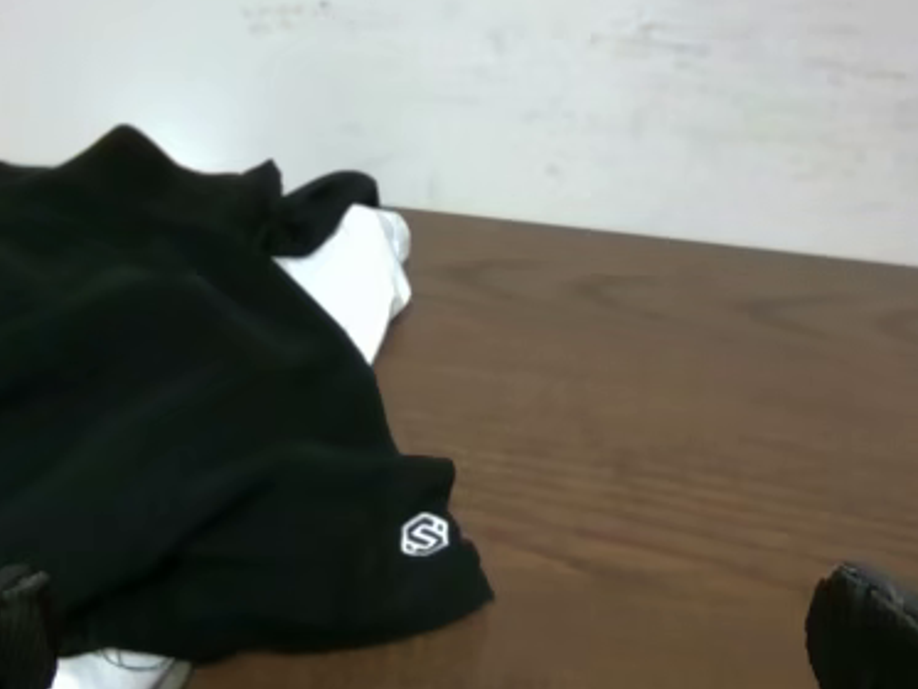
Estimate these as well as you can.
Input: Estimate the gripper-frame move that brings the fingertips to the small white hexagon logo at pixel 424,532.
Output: Left by 0.006 m, down by 0.131 m and forward by 0.166 m
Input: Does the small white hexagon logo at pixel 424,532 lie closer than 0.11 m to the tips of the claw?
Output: No
